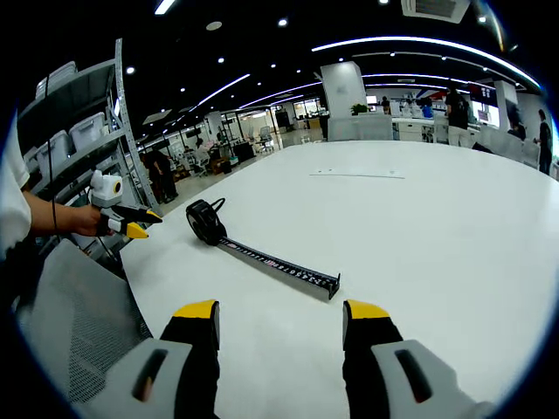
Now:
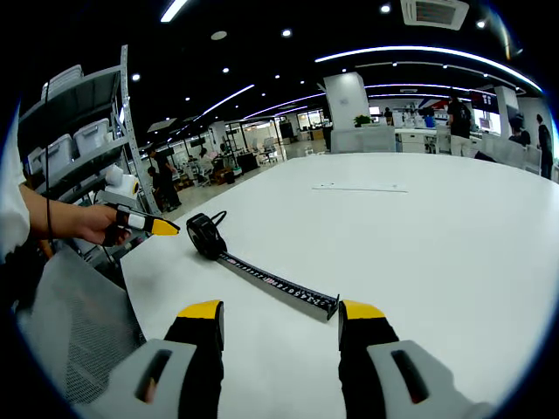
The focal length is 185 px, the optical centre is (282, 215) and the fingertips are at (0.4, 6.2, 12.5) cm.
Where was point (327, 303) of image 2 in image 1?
[328, 282]
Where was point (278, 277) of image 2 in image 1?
[279, 259]
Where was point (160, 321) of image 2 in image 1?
[162, 310]
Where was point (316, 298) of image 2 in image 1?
[317, 278]
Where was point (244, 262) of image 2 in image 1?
[244, 246]
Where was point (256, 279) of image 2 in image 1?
[257, 262]
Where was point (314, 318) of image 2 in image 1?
[315, 298]
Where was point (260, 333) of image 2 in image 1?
[260, 318]
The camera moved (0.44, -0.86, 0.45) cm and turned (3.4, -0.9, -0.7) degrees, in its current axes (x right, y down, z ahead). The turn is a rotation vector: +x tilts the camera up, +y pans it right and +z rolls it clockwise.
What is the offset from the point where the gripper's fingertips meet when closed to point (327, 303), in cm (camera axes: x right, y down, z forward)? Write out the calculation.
Match in image 1: (328, 282)
Lens distortion: small
Corrected for the turn = (328, 282) rotated by (-3.4, 0.9, 0.7) degrees = (331, 296)
Disparity in y = 296 - 303 = -7 px, too small to triangulate
Estimated depth ~ 18.5 cm
Right of the camera ~ 5.0 cm
Down from the camera ~ 9.7 cm
Offset = (right, down, depth) - fingertips = (5.0, 9.7, 18.5) - (0.4, 6.2, 12.5) = (4.6, 3.5, 6.0) cm
If I closed now, would that point be between the fingertips? no
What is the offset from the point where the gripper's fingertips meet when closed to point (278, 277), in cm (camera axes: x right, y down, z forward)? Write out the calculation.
Match in image 1: (279, 259)
Lens distortion: small
Corrected for the turn = (279, 259) rotated by (-3.4, 0.9, 0.7) degrees = (281, 271)
Disparity in y = 271 - 277 = -6 px, too small to triangulate
Estimated depth ~ 25.0 cm
Right of the camera ~ -0.6 cm
Down from the camera ~ 8.6 cm
Offset = (right, down, depth) - fingertips = (-0.6, 8.6, 25.0) - (0.4, 6.2, 12.5) = (-1.0, 2.4, 12.5) cm
If I closed now, would that point be between the fingertips? no
